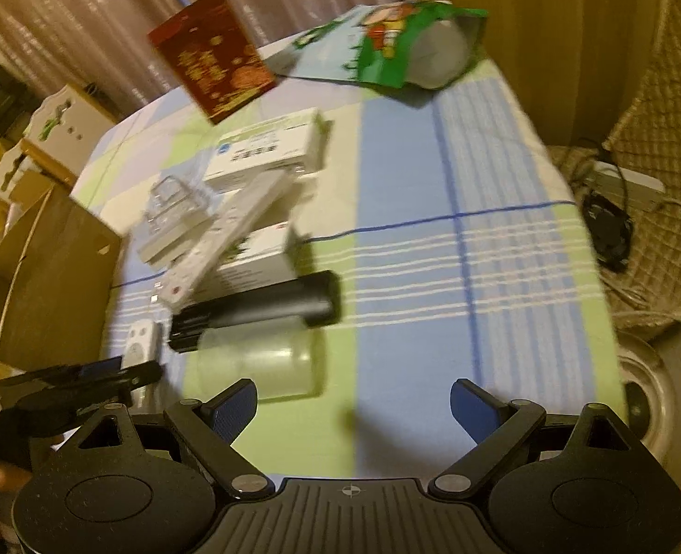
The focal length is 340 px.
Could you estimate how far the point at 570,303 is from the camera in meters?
0.184

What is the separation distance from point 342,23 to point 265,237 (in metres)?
0.323

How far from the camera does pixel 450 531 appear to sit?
0.136 ft

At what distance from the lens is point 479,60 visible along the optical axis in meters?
0.313

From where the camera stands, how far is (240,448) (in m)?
0.216

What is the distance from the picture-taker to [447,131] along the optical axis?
11.01 inches

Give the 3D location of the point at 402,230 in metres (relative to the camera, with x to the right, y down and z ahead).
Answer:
(0.045, -0.034, 0.250)

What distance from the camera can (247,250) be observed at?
0.250 m

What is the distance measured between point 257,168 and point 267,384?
0.200m

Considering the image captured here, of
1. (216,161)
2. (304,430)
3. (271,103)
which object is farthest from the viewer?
(271,103)

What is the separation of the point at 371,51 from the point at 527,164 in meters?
0.194

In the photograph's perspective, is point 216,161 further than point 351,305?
Yes

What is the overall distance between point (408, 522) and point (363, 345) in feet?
0.579

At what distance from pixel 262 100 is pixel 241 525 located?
18.31 inches

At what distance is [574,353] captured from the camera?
170 mm

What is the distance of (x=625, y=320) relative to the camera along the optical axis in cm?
41.9

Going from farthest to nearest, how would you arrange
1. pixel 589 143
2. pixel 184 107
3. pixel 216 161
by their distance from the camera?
pixel 589 143
pixel 184 107
pixel 216 161

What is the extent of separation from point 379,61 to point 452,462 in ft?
1.129

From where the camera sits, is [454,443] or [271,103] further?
[271,103]

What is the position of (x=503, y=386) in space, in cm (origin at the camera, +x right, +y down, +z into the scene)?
(9.5, 6.2, 17.9)

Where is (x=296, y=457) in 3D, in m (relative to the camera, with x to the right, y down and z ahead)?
(-0.029, 0.115, 0.201)

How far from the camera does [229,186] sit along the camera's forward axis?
335 millimetres

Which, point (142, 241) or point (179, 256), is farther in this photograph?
point (142, 241)
